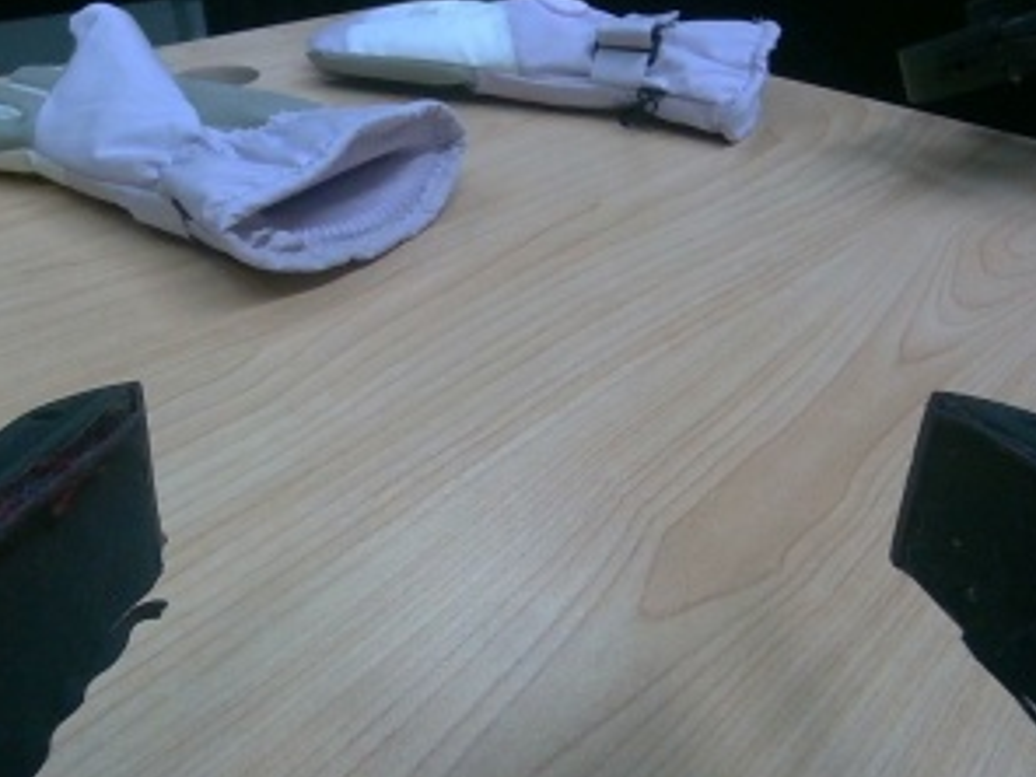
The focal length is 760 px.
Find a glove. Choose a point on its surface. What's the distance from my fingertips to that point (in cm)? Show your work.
Where the fingertips would meet: pixel (520, 439), depth ≈ 11.4 cm
Glove: pixel (533, 47), depth ≈ 37.4 cm
Ahead = object depth - fingertip depth = 37.4 - 11.4 = 26.0 cm
Right of the fingertips ≈ 2.9 cm
Down from the fingertips ≈ -17.7 cm
Total distance = √(ahead² + right² + down²) = √(26.0² + 2.9² + (-17.7)²) = 31.6 cm
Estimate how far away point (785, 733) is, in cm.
13.2
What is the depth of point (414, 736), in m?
0.131
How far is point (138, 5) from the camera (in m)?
1.544
